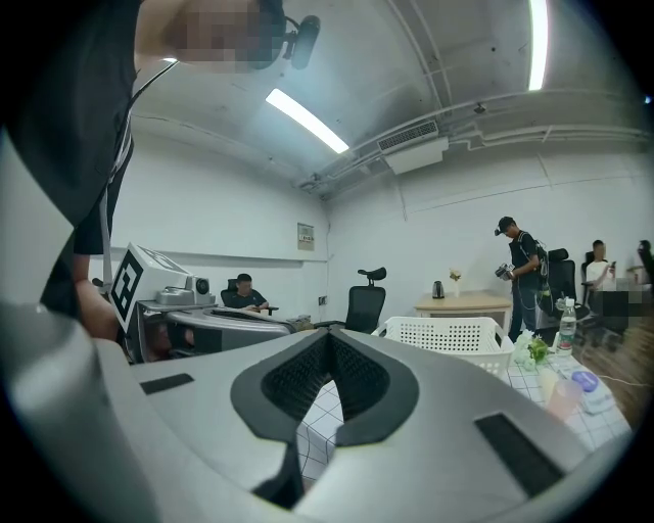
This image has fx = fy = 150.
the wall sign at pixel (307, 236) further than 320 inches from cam No.
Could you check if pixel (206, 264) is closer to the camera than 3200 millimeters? Yes.
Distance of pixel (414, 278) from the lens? 244.9 centimeters.
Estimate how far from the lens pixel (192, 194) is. 171.2 centimeters.
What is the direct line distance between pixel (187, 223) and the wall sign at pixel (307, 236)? 225.4 centimeters.
